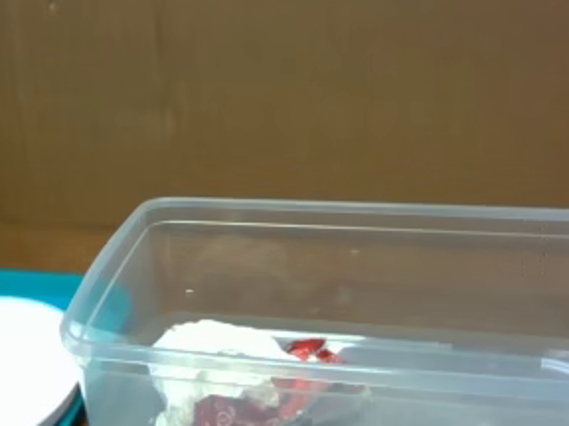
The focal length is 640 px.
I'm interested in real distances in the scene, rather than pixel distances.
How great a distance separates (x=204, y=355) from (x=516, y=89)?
410 millimetres

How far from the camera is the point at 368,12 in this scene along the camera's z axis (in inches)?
21.96

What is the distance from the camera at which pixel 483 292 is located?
0.447 metres

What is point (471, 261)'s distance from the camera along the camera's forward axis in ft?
1.439

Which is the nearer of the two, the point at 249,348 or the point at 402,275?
the point at 249,348

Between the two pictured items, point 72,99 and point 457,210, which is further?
point 72,99

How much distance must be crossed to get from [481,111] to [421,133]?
0.162ft

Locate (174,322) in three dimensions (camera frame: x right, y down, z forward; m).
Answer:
(-0.079, 0.079, 0.451)

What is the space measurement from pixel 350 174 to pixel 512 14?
179 mm

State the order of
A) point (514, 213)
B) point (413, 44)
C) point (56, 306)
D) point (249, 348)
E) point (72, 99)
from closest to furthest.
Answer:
point (249, 348), point (514, 213), point (56, 306), point (413, 44), point (72, 99)

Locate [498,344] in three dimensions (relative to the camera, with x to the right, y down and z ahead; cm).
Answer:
(14.0, 8.9, 45.8)

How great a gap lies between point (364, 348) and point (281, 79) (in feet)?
0.834

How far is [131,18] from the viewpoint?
0.569 meters

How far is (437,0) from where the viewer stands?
1.809 ft

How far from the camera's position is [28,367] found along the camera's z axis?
402mm

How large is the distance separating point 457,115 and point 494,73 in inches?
1.67

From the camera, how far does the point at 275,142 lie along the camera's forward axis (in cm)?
60.7

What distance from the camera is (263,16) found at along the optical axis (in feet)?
1.849

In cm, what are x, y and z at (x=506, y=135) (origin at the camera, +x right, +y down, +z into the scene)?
(18.3, -6.5, 59.1)

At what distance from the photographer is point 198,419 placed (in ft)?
0.922

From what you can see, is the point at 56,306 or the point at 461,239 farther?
the point at 56,306

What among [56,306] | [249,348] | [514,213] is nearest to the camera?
[249,348]

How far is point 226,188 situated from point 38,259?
7.63 inches
